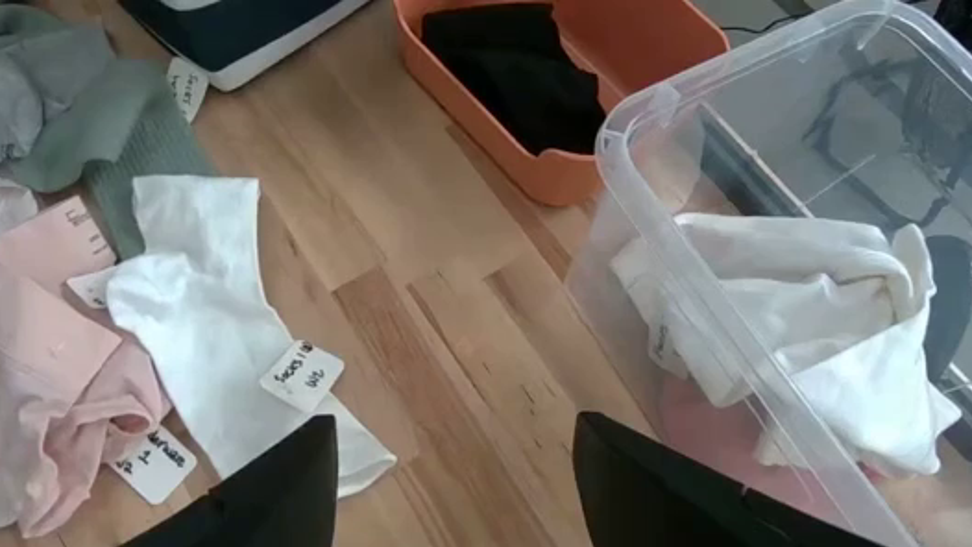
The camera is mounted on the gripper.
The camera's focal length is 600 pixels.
What's the sideways direction that gets the gripper clear of the coral pink cloth located at (50, 381)?
Options: left | right
Answer: right
In terms of the image's left and right, which way does the orange bin located at (632, 39) go to reach the white cloth located at (185, 296)?
Options: left | right
Answer: left
Which way — right or left — should the gripper move to line up with the small black cloth located at (494, 43)?
Options: left | right
Answer: right
Tell me if the white cloth located at (185, 296) is up or down from the small black cloth located at (494, 43) in this photo.
Options: up | down
Answer: down
To land on the coral pink cloth located at (50, 381), should the small black cloth located at (494, 43) move up or down on screen?
Options: up | down
Answer: down
